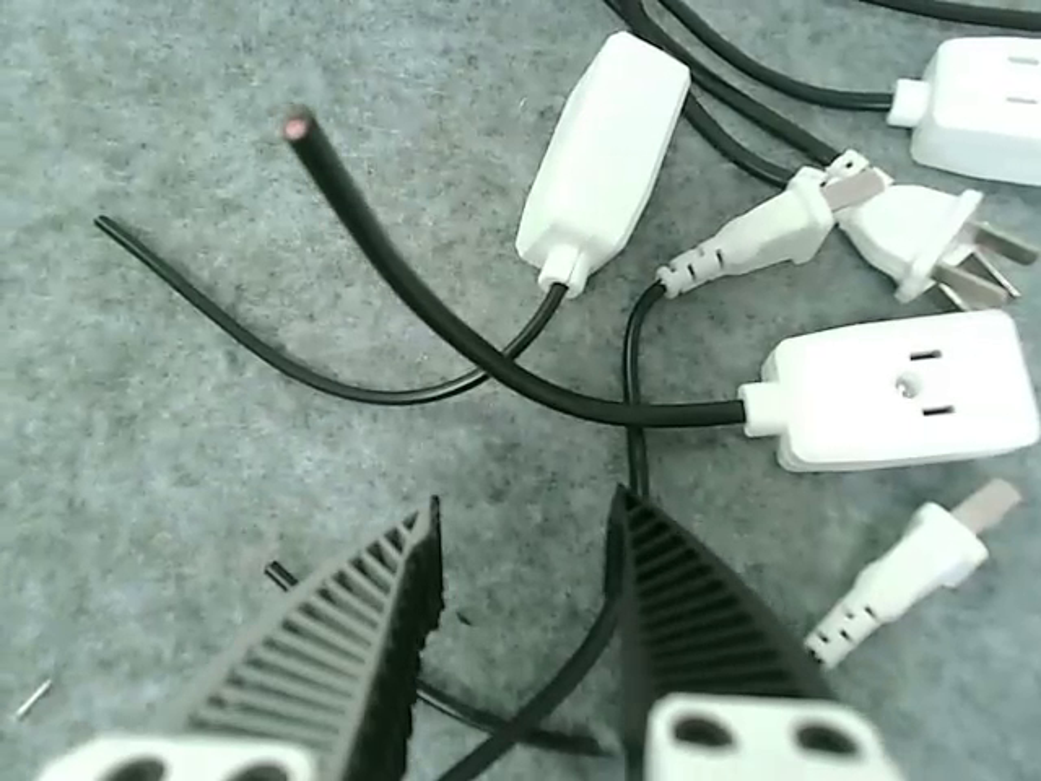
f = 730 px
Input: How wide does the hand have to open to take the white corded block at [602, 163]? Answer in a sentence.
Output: The width across the white corded block at [602, 163] works out to 2.5 centimeters.
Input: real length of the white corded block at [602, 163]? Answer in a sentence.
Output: The real-world length of the white corded block at [602, 163] comes to approximately 5.6 centimeters.
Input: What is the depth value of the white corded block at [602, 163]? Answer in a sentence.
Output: The distance from the camera to the white corded block at [602, 163] is 15.4 centimeters.
